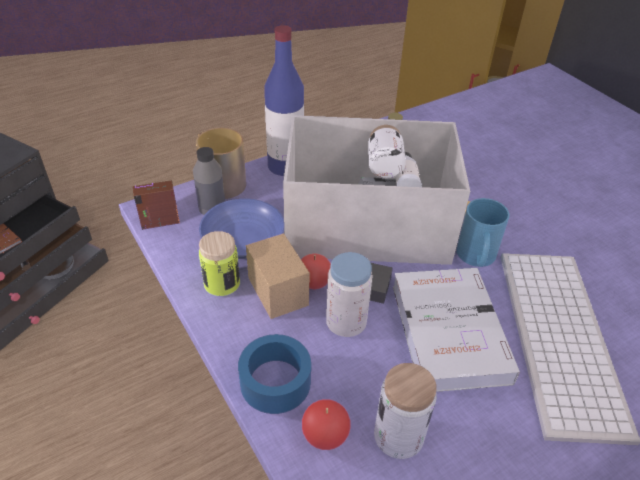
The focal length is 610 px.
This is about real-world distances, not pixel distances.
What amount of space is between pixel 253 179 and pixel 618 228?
726 millimetres

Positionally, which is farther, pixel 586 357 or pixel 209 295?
pixel 209 295

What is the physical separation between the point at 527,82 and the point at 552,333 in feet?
2.76

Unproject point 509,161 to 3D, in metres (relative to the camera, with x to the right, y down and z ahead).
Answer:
(0.412, -0.171, 1.318)

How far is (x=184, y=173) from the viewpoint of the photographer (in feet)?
8.83

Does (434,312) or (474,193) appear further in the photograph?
(474,193)

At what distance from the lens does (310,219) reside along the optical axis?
102.6 cm

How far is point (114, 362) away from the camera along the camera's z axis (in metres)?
1.97

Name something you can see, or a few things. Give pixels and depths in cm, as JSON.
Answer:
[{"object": "box", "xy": [156, 204], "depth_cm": 110.2}, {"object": "jar", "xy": [219, 263], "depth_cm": 96.2}, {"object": "bowl", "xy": [243, 222], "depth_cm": 114.8}]

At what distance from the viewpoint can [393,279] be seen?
1.06 metres

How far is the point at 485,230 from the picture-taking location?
3.365 feet

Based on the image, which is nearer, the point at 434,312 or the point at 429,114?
the point at 434,312

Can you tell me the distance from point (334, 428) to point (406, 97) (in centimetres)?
185.3

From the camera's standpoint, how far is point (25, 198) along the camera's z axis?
2104 mm

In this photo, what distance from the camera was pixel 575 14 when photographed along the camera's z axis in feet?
5.01

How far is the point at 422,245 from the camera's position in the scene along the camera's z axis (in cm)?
105.8

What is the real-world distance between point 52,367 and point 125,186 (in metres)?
0.93

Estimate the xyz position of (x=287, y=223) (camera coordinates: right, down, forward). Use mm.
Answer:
(-56, -28, 1034)
